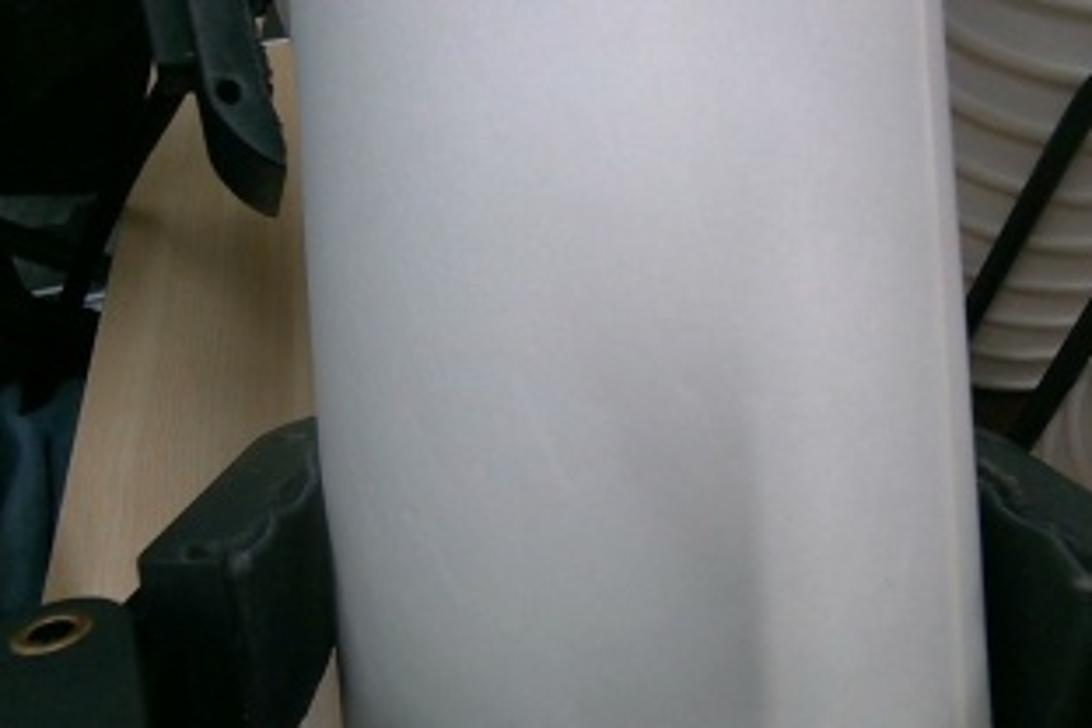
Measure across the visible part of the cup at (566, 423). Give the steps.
Real size ≈ 6.3 cm
Edges: (324, 438), (967, 400)
Apparent size = √((967 − 324)² + (438 − 400)²) = 644 px
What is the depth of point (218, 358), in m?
0.289
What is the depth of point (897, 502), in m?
0.066
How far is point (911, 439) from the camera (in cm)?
6.8
